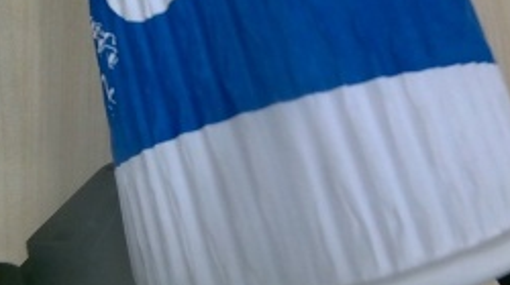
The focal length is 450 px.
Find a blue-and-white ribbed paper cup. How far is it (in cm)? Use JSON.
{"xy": [333, 194], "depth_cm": 5.2}
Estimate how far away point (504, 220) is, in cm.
5.7
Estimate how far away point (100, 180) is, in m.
0.085
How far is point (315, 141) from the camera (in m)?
0.051
